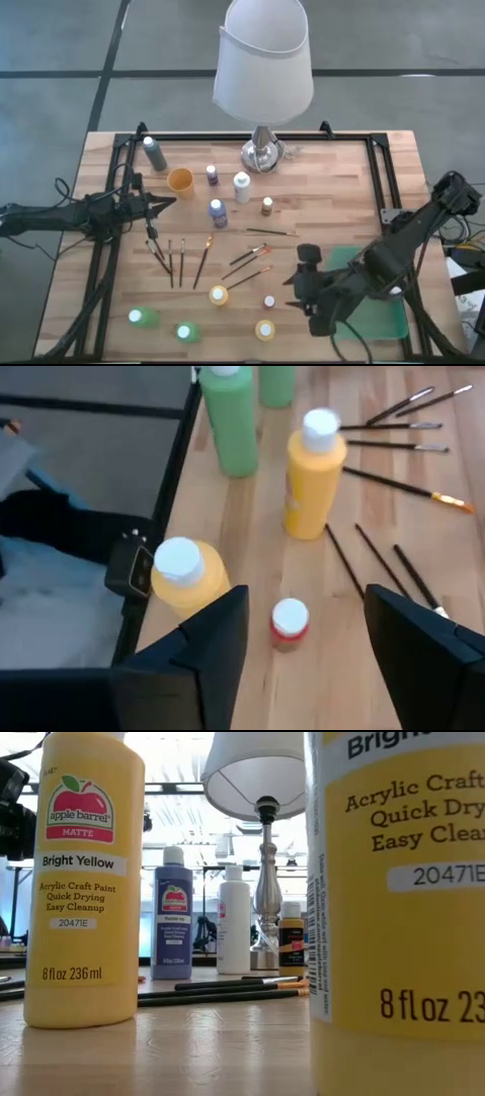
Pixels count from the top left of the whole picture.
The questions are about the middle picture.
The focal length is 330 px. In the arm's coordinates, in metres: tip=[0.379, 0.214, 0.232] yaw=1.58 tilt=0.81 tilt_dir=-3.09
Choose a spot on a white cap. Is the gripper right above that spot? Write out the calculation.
White cap: at (289, 623)
Spot straight below the gripper: (304, 671)
Error right in the image ≈ -0.012 m
Error up in the image ≈ 0.025 m
Image right, in the arm's axes = (cos(yaw), sin(yaw)) = (cos(1.58), sin(1.58)) = (-0.009, 1.000)
Image up, in the arm's axes = (-sin(yaw), cos(yaw)) = (-1.000, -0.009)
Move = error right × image right + error up × image up = -0.012 × (-0.009, 1.000) + 0.025 × (-1.000, -0.009) = (-0.025, -0.012) m
New position = tip + move = (0.379, 0.214) + (-0.025, -0.012) = (0.354, 0.202) m
Distance to move = √((-0.025)² + (-0.012)²) = 0.028 m
Lined up (within 0.02 m)? 0.028 ≥ 0.02, so no
